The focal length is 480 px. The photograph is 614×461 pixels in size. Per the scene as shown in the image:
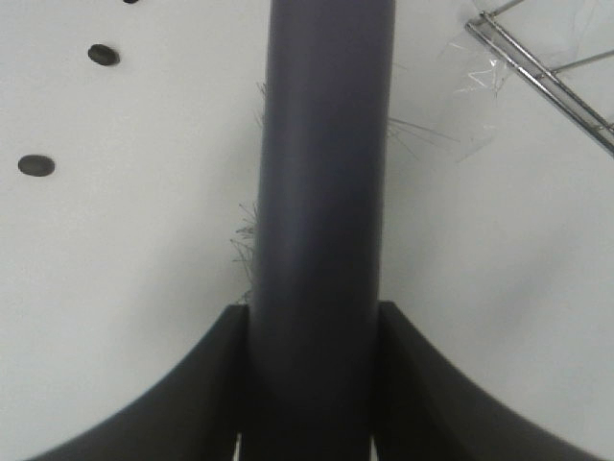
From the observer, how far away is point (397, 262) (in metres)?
0.213

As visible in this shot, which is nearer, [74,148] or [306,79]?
[306,79]

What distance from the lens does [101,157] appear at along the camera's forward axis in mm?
187

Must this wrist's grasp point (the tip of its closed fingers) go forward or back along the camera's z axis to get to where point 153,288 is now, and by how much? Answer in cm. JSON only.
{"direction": "forward", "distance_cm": 7.4}

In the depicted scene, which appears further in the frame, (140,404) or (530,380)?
(530,380)

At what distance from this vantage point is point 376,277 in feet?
0.336

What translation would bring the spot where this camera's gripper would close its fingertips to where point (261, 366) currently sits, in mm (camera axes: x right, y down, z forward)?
(-9, -1, -25)

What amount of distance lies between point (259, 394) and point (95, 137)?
0.132 m

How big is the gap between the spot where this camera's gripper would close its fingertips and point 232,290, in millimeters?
85

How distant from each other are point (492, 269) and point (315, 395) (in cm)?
15.5

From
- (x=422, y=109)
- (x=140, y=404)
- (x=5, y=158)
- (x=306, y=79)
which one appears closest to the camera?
(x=140, y=404)

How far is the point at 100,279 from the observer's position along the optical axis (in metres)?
0.191

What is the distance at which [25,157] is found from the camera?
181 mm

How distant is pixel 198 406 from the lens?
0.074 m

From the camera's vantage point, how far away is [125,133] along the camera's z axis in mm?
188

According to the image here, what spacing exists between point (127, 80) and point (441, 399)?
163mm

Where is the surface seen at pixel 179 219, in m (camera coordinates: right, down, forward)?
(-0.051, 0.002, 0.194)

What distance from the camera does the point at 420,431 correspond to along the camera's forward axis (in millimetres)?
78

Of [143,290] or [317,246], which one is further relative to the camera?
[143,290]

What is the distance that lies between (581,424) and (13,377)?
10.10 inches

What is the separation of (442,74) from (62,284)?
180 millimetres

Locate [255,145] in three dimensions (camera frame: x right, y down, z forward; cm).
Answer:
(-2.1, -2.8, 19.7)

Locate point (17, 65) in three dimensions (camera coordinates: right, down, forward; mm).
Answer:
(-107, -55, 179)

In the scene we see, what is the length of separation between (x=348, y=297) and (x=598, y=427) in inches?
8.56

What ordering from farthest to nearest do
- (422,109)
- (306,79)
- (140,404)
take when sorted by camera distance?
(422,109) > (306,79) > (140,404)

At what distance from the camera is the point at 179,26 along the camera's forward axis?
188mm

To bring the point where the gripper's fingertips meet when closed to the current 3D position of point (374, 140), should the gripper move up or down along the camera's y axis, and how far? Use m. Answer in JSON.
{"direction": "up", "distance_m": 0.046}
